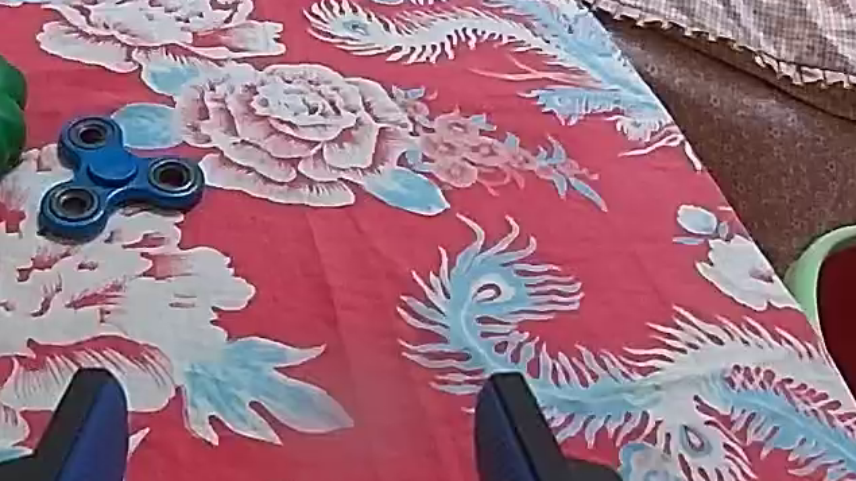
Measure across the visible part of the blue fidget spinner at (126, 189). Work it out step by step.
True size ≈ 5.5 cm
Edge pixels: (70, 174), (190, 208)
Apparent size = √((190 - 70)² + (208 - 174)²) = 125 px
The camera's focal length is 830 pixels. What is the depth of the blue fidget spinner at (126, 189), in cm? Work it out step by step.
Depth = focal length · true size / apparent size = 830 · 5.5 / 125 = 36.5 cm
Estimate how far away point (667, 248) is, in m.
0.38
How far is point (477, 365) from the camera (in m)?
0.31
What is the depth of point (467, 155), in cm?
41.2
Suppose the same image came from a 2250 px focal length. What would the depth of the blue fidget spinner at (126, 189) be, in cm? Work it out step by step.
Depth = focal length · true size / apparent size = 2250 · 5.5 / 125 = 99.0 cm
